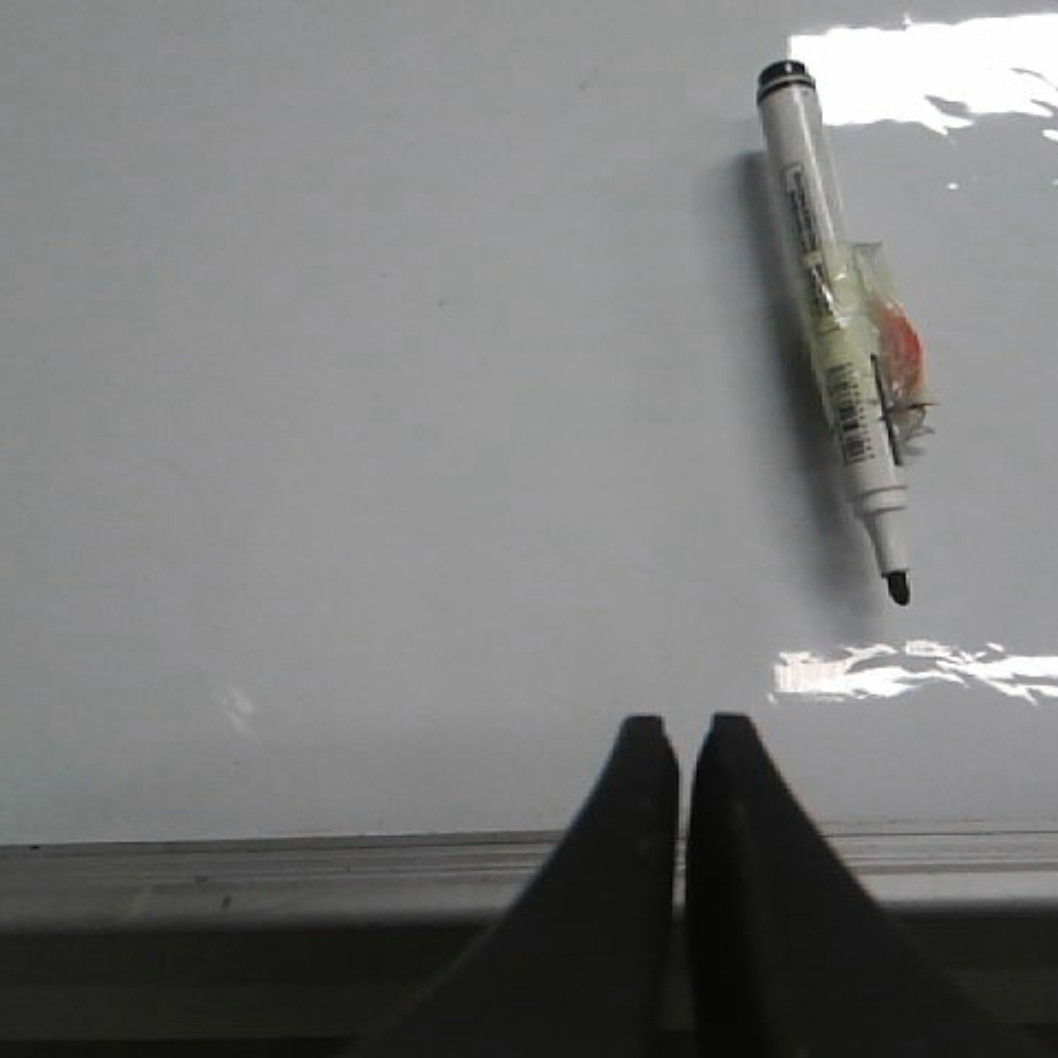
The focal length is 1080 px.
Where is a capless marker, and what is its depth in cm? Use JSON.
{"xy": [836, 353], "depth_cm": 26.7}
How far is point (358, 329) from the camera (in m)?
0.291
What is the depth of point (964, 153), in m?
0.303
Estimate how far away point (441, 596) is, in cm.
27.5
